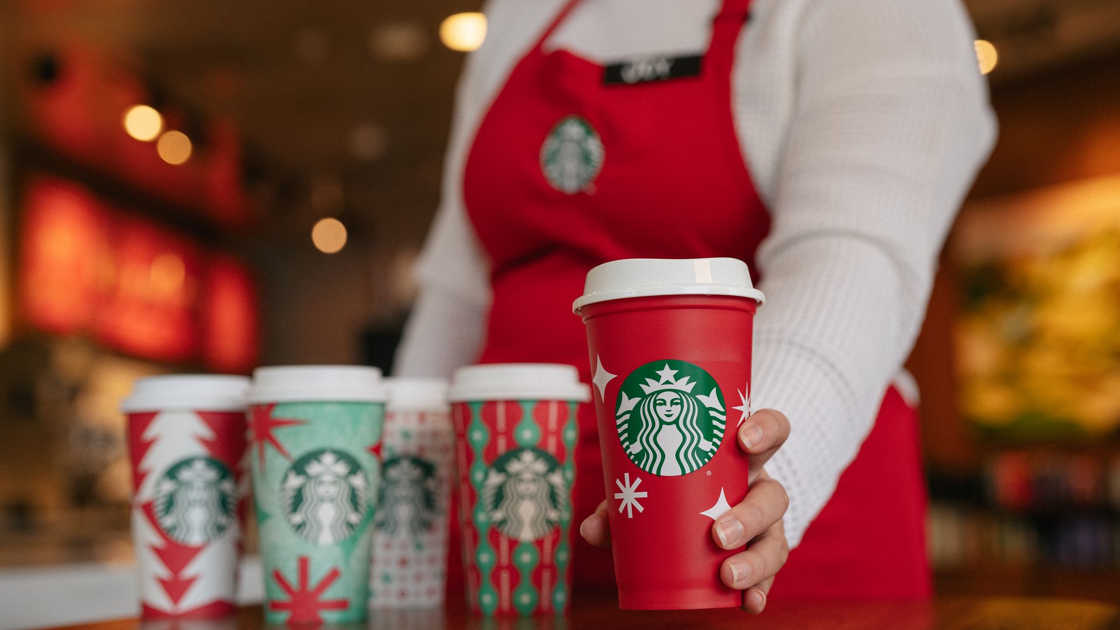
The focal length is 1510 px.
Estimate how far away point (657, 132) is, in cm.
116.6
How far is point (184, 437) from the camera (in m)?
0.976
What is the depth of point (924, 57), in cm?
110.9
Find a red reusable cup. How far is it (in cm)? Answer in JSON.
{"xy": [671, 419], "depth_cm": 77.4}
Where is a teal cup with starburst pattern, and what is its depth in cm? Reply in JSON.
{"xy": [316, 486], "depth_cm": 92.1}
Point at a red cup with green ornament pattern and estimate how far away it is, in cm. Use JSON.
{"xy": [517, 485], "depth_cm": 95.0}
